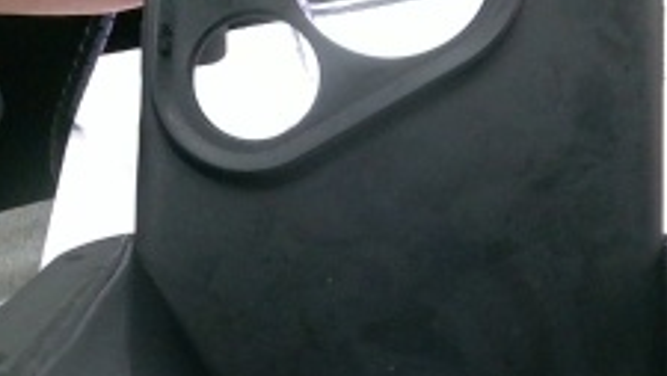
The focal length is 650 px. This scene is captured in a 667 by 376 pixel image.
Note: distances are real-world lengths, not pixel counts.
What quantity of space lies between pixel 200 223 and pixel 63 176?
284 millimetres

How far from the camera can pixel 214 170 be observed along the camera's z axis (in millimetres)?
80

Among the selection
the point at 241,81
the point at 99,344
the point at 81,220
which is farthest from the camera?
the point at 241,81

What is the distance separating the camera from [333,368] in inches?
3.09

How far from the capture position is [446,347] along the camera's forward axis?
0.079 metres

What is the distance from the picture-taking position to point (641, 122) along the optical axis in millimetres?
82

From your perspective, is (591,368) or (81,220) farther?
(81,220)

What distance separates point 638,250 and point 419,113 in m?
0.032

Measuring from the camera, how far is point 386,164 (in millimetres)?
80

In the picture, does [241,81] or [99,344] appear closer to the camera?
[99,344]

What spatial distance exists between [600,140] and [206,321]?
5.4cm

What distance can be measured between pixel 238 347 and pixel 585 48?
0.189 feet

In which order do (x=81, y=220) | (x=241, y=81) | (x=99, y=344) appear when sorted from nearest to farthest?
(x=99, y=344)
(x=81, y=220)
(x=241, y=81)

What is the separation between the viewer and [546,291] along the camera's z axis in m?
0.079

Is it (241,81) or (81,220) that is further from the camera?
(241,81)

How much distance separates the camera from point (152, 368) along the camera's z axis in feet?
0.264

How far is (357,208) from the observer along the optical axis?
8.0 cm

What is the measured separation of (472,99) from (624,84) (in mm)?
19

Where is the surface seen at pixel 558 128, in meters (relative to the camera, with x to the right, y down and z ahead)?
(0.028, -0.007, 0.081)

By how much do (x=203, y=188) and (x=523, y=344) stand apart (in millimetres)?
44

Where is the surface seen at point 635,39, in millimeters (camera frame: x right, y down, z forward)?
(39, -19, 83)

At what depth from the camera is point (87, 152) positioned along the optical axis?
1.174ft

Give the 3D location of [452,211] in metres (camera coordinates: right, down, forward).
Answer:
(0.015, 0.003, 0.080)
